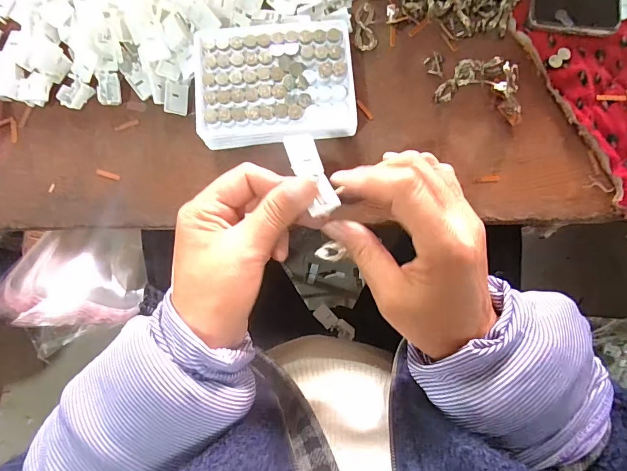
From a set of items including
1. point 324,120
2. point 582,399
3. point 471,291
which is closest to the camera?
point 471,291

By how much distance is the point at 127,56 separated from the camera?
13.40 inches

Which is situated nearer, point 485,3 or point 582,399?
point 582,399

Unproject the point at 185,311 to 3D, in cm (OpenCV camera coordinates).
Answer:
(-7.5, 4.4, 21.6)

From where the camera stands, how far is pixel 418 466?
0.222 metres

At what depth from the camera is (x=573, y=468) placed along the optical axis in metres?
0.227

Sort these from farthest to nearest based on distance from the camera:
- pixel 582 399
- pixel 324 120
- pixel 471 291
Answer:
pixel 324 120, pixel 582 399, pixel 471 291

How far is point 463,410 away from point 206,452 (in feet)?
0.502

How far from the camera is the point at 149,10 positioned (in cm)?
32.1

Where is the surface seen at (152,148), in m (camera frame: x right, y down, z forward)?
(-0.146, -0.078, 0.336)

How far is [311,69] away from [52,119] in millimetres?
239

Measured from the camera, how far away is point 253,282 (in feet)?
0.745

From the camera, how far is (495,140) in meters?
0.340

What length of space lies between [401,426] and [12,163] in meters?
0.390

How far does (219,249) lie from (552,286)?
2.487 ft

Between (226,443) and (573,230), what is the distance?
2.372 ft

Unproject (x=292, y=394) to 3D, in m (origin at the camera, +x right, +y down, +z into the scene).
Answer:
(-0.016, 0.120, 0.284)

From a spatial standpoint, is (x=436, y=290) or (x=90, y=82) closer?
(x=436, y=290)

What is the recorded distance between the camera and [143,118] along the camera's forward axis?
0.340m

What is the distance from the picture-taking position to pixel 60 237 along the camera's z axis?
811 millimetres

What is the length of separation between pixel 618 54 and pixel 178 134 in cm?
40.3

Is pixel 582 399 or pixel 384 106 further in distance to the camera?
pixel 384 106

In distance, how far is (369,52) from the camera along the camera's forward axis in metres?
0.354
